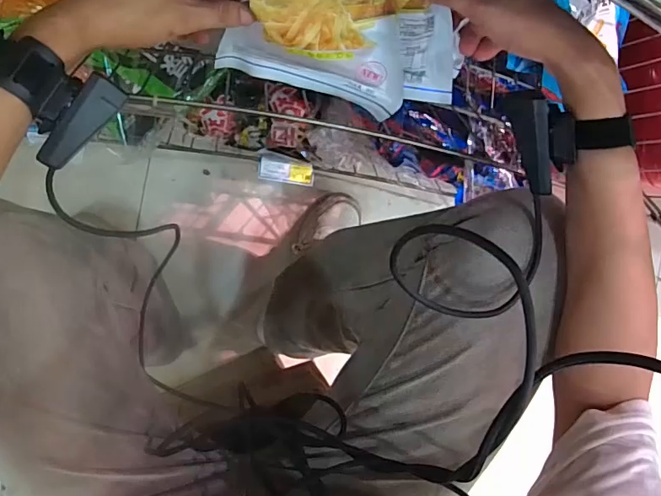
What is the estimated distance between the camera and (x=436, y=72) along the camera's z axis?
436 millimetres

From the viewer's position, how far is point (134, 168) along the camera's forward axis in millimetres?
813

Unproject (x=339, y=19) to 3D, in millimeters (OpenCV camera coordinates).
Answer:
(13, -162, 346)

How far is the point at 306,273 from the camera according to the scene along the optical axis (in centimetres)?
70.0

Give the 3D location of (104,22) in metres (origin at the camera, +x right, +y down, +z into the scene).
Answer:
(-0.133, -0.145, 0.281)

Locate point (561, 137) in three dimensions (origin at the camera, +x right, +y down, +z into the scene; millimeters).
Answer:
(160, -76, 324)

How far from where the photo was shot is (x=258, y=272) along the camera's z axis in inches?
34.15

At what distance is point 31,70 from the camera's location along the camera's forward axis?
255 millimetres

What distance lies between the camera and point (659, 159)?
0.525 metres

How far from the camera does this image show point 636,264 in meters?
0.316

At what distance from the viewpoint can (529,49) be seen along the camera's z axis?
0.329 meters

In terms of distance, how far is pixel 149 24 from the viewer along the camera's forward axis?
300 millimetres
